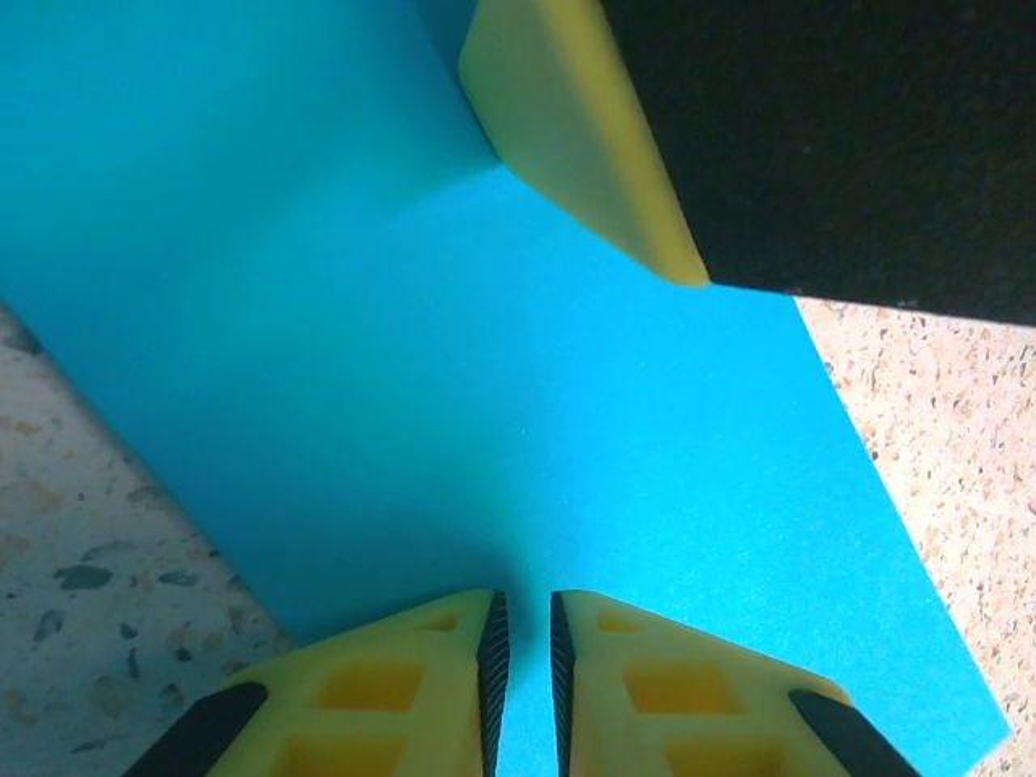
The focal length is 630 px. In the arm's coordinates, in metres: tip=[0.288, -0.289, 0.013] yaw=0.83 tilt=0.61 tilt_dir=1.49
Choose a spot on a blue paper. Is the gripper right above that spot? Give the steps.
Blue paper: at (400, 384)
Where the gripper would land: (520, 614)
Gap right in the picture ≈ -0.018 m
Gap up in the picture ≈ 0.036 m
Picture right, in the arm's axes = (cos(yaw), sin(yaw)) = (cos(0.83), sin(0.83)) = (0.675, 0.738)
Picture up, in the arm's axes = (-sin(yaw), cos(yaw)) = (-0.738, 0.675)
Move = gap right · picture right + gap up · picture up = -0.018 · (0.675, 0.738) + 0.036 · (-0.738, 0.675) = (-0.039, 0.011) m
Goal = tip + move = (0.288, -0.289) + (-0.039, 0.011) = (0.249, -0.278) m
Length of the move = √((-0.039)² + 0.011²) = 0.041 m
Lined up (within 0.02 m)? 0.041 ≥ 0.02, so no
